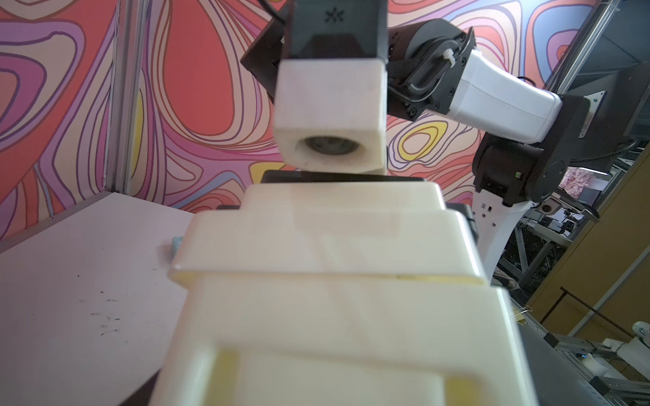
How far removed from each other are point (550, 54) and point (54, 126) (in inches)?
44.22

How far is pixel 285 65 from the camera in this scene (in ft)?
0.212

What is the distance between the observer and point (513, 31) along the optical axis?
0.571 metres

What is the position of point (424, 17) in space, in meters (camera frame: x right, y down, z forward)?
(0.233, -0.408, 0.533)

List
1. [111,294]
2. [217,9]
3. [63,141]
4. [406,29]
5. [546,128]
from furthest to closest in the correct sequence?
[217,9] → [63,141] → [111,294] → [546,128] → [406,29]

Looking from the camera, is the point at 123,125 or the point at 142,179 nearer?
the point at 123,125

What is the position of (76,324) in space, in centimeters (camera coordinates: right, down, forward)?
(-31.2, 14.2, 29.8)

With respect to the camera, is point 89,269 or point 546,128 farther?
point 89,269

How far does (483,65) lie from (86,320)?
1.778 feet

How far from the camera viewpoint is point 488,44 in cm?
57.4

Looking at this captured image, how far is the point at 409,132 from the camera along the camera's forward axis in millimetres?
633

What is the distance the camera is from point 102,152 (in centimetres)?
53.0

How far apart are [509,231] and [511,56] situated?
512 mm

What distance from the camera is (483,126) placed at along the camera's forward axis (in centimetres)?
26.3

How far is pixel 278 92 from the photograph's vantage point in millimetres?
64

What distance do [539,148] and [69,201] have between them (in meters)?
0.827

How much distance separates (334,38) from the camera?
64 mm

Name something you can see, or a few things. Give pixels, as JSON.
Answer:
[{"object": "dispenser", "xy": [329, 245]}]
